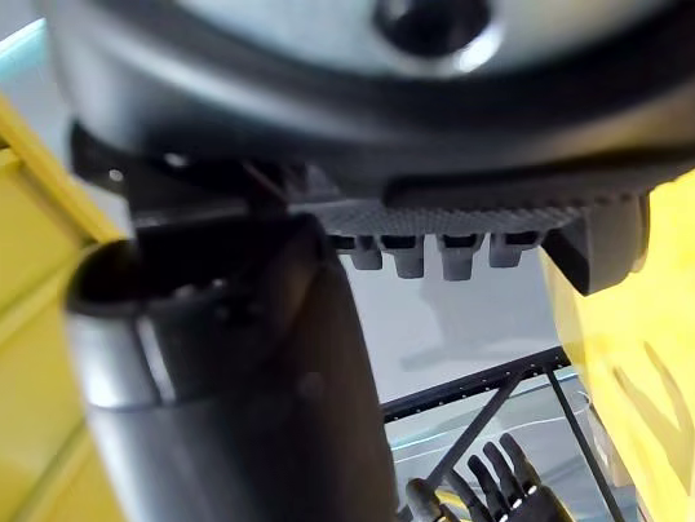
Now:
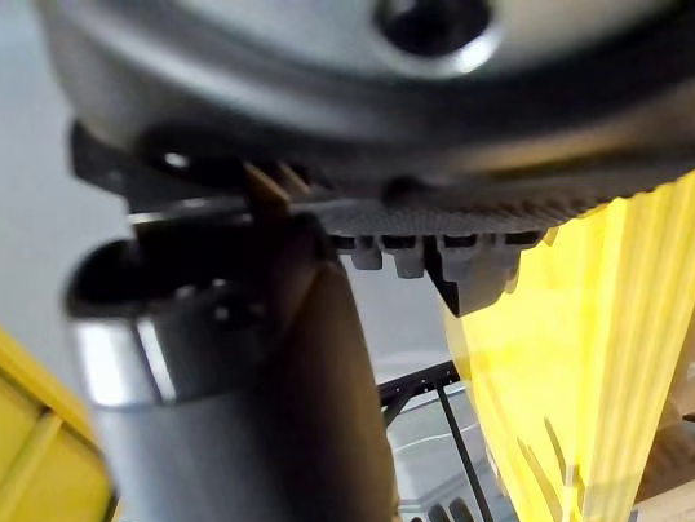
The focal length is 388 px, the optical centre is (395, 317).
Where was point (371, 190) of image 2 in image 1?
on the gripper
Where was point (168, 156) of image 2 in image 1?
on the gripper
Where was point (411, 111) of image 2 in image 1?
on the gripper
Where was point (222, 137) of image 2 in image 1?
on the gripper
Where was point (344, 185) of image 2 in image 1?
on the gripper
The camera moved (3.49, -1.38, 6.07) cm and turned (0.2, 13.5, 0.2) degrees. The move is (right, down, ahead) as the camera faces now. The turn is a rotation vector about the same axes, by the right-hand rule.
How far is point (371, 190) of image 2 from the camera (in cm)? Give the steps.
Same point in image 1: it moves with the camera, so can't triangulate
Depth by eye ≈ 5.8 cm
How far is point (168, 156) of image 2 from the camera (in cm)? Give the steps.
Same point in image 1: it moves with the camera, so can't triangulate
Depth by eye ≈ 5.2 cm
